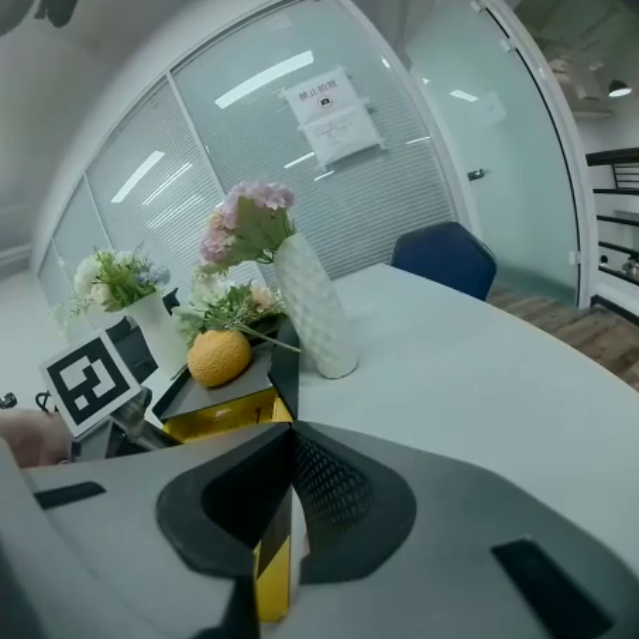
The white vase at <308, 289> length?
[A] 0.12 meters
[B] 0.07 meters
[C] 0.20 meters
[C]
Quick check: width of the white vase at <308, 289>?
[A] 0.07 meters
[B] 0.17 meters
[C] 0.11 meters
[A]
